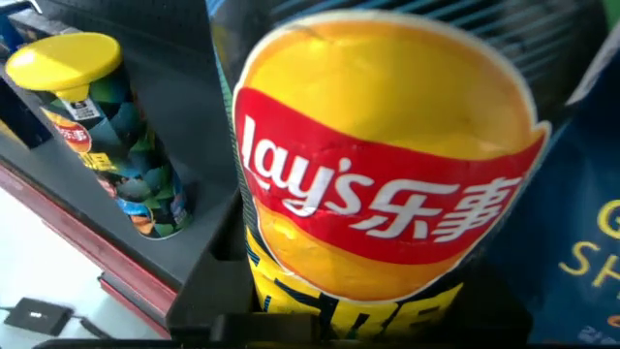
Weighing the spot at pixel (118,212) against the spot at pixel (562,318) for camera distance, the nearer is the spot at pixel (562,318).
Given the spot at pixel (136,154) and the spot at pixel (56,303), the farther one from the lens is the spot at pixel (56,303).
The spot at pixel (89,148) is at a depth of 23.6 centimetres.
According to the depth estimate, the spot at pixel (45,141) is 42.9 centimetres from the camera.
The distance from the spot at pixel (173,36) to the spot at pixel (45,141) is 26.0 centimetres.
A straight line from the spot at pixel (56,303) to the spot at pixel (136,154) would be 134.0 centimetres long.
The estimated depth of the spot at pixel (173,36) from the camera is 54.8 centimetres.
